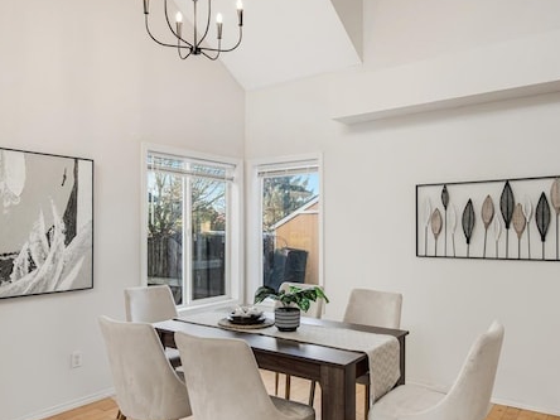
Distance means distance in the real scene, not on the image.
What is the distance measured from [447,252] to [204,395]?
2523 millimetres

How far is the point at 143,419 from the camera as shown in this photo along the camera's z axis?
2279 mm

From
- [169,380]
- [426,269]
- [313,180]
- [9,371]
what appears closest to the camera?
[169,380]

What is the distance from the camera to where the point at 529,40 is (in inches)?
127

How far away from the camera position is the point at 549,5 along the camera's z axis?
134 inches

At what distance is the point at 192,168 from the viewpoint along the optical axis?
463 cm

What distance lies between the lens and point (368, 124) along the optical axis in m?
4.27

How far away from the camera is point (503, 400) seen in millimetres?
3506

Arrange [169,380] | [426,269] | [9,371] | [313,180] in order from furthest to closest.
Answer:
[313,180] → [426,269] → [9,371] → [169,380]

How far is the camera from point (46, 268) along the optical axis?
339 cm

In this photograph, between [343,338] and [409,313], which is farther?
[409,313]

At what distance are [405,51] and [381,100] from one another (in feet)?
1.81

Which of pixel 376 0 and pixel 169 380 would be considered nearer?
pixel 169 380

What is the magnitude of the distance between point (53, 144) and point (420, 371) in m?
3.42

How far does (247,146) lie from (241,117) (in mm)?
315

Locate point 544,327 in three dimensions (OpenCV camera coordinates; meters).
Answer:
(1.95, 0.87, 3.37)

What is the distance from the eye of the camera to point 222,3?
4.35 m

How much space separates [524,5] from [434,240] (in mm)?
1883

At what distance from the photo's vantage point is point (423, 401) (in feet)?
7.63

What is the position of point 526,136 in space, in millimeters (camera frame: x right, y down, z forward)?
(1843, -545, 3476)

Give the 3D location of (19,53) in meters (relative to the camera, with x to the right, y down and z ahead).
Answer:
(-1.78, -1.07, 3.33)

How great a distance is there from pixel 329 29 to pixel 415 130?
1.17 m

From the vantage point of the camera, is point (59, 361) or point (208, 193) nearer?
point (59, 361)
